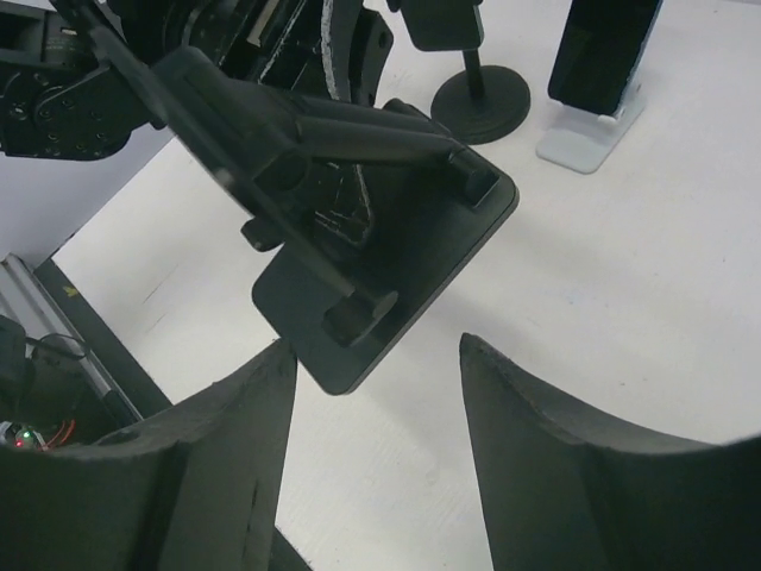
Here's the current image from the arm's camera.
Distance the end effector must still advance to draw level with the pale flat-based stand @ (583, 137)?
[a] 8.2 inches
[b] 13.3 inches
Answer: [b]
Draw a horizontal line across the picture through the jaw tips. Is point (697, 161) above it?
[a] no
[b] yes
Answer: [b]
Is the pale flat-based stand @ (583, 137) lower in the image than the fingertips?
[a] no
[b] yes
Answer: [a]
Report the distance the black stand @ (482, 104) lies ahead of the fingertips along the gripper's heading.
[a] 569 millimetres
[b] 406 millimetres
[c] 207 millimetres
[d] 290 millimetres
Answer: [b]
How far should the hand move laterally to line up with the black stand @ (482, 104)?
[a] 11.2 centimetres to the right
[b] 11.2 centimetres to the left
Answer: [a]
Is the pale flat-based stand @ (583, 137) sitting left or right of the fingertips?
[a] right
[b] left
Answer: [a]
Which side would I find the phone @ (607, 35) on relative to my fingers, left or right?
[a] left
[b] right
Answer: [b]
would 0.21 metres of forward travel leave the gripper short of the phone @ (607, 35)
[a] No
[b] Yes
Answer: [b]
